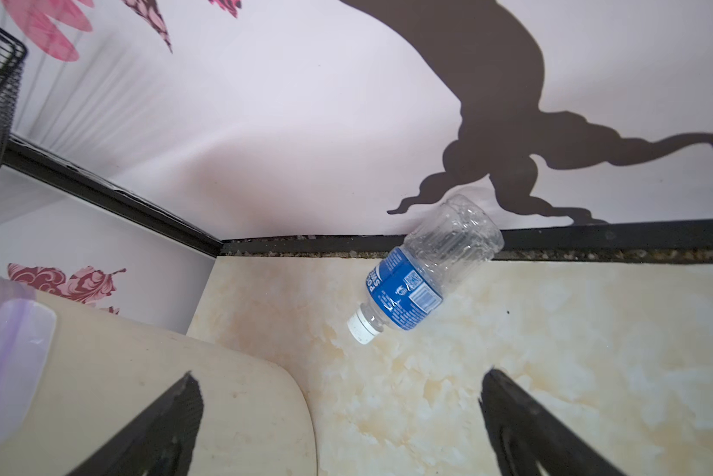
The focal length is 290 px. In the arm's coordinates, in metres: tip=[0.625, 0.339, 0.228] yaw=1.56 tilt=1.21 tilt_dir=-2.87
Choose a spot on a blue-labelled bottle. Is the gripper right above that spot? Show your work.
Blue-labelled bottle: pixel (412, 285)
Going straight down, the gripper lands at: (491, 428)
Error right in the picture ≈ -0.023 m
Error up in the picture ≈ 0.097 m
Picture right, in the arm's axes = (cos(yaw), sin(yaw)) = (cos(1.56), sin(1.56)) = (0.011, 1.000)
Picture up, in the arm's axes = (-sin(yaw), cos(yaw)) = (-1.000, 0.011)
Move = error right * picture right + error up * picture up = -0.023 * (0.011, 1.000) + 0.097 * (-1.000, 0.011) = (-0.097, -0.022) m
Goal = tip + move = (0.625, 0.339) + (-0.097, -0.022) = (0.528, 0.317) m
Distance to move = sqrt((-0.097)^2 + (-0.022)^2) = 0.099 m
Lined up (within 0.02 m)? 0.099 >= 0.02, so no
